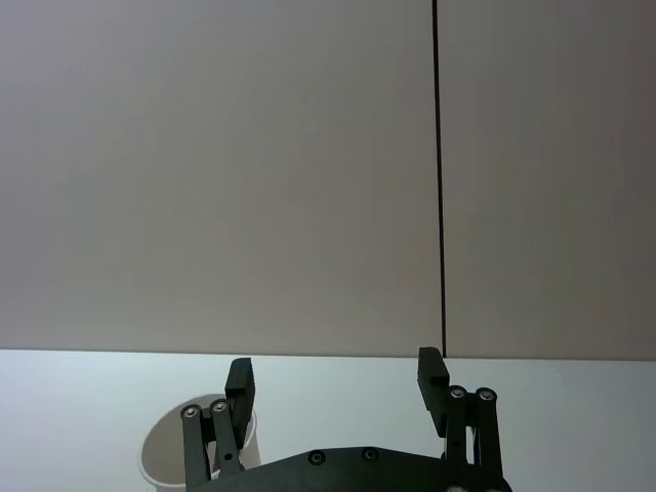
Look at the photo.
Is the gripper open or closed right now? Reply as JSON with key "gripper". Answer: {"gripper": "open"}
Between the surface at 89,204 and the surface at 451,42, what's closest to the camera? Answer: Depth-wise, of the surface at 89,204 and the surface at 451,42, the nearer is the surface at 451,42.
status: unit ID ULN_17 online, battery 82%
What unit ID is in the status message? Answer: ULN_17
Camera-to-pen holder seen at 161,457 range, in cm? Answer: The camera is separated from the pen holder seen at 161,457 by 31.6 cm.
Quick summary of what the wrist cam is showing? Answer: A black two-finger gripper over a white surface, with a white cup-like container behind its left finger and a plain pale panel wall with a dark vertical seam in the background.
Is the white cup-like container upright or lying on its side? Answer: Upright
